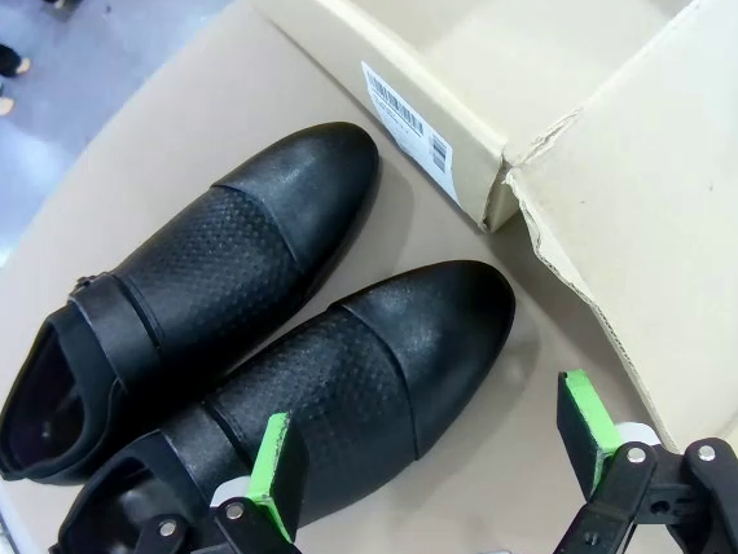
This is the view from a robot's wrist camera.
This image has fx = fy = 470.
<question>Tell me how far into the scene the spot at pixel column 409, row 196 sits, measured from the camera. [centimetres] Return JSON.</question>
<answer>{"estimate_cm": 25}</answer>
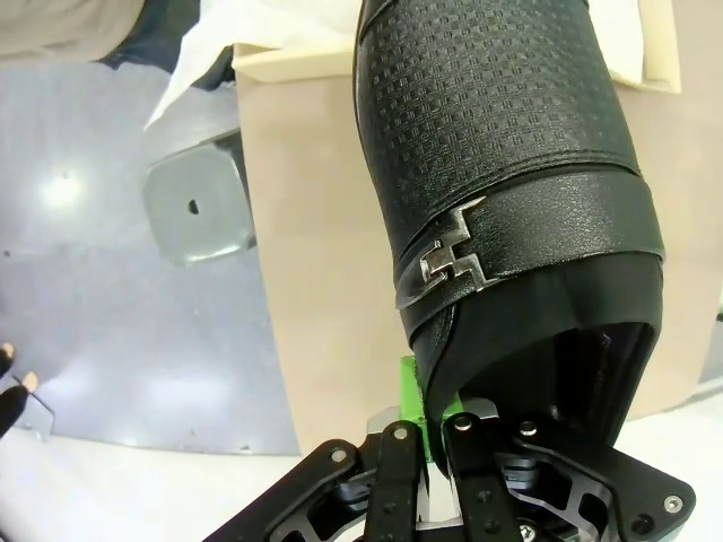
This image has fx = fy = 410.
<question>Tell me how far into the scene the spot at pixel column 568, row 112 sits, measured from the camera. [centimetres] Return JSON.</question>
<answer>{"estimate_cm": 10}</answer>
